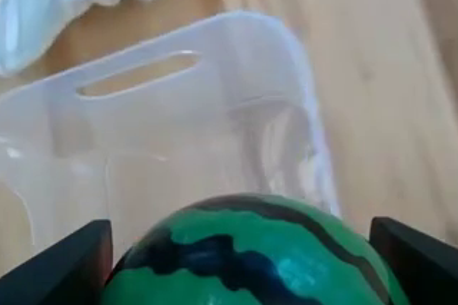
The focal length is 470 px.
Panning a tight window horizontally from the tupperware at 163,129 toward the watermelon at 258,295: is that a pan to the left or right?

right

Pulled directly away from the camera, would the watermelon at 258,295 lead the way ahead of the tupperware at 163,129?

no

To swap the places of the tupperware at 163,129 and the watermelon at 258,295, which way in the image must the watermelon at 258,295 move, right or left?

left

